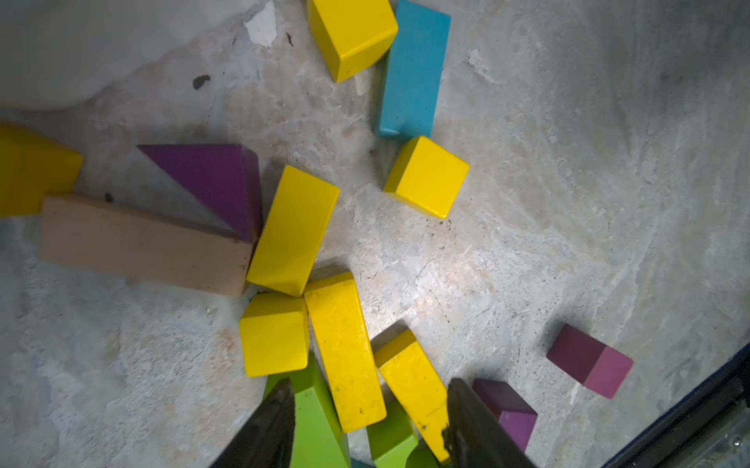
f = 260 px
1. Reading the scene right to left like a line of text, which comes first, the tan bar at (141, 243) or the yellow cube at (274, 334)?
The yellow cube
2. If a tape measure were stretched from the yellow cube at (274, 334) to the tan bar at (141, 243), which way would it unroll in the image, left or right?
Left
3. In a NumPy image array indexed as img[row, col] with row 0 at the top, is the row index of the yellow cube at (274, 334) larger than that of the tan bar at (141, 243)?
Yes
